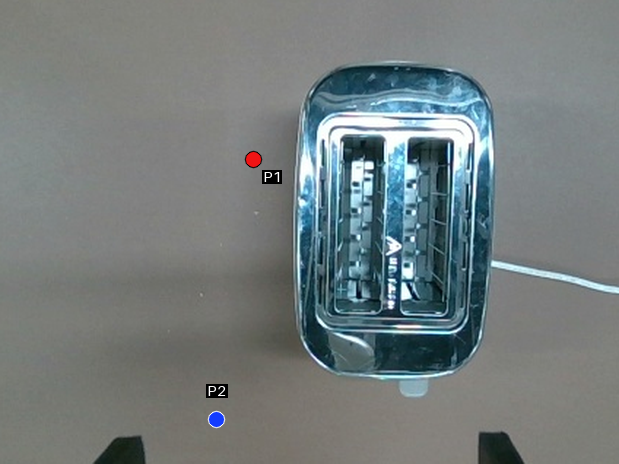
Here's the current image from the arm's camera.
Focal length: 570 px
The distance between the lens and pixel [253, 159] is 621 millimeters.
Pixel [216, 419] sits 648 millimeters from the camera.
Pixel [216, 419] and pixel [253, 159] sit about 297 millimeters from each other.
